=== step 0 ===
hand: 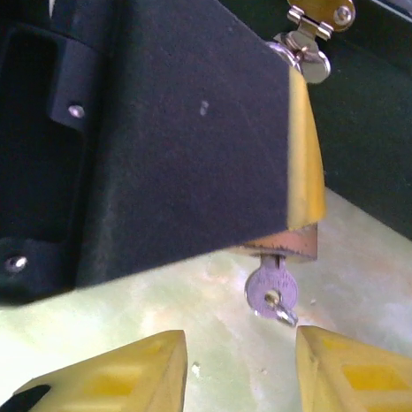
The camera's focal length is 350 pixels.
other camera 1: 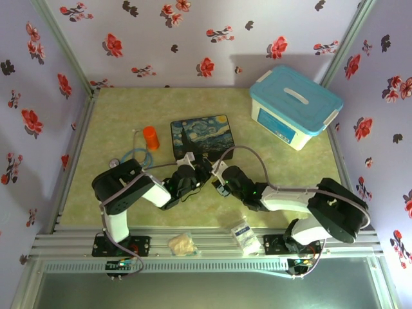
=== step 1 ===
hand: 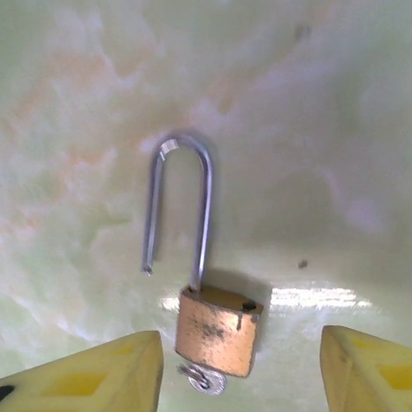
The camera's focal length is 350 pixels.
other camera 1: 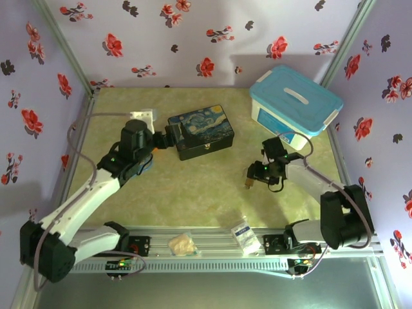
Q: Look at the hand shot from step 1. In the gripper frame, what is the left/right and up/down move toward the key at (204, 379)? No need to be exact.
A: left 14 mm, down 48 mm
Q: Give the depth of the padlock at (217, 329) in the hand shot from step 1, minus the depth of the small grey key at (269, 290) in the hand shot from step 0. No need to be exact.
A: 25 mm
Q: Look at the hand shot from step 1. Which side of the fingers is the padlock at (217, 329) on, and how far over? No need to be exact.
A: left 8 mm
